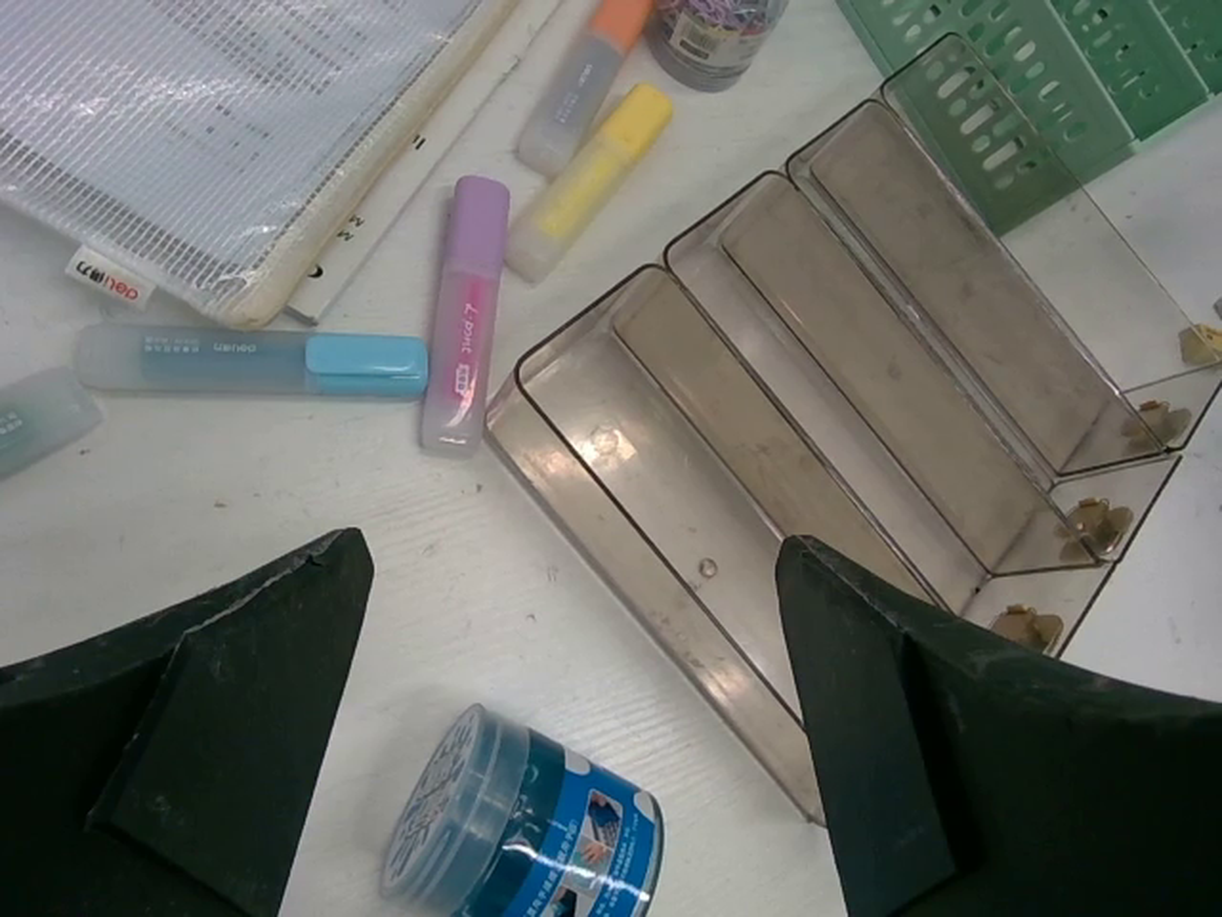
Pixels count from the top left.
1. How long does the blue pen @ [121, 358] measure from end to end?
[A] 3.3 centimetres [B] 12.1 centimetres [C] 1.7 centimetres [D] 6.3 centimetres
B
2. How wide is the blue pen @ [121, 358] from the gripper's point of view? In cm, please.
2.2 centimetres
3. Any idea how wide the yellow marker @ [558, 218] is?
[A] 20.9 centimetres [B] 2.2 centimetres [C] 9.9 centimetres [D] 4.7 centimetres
B
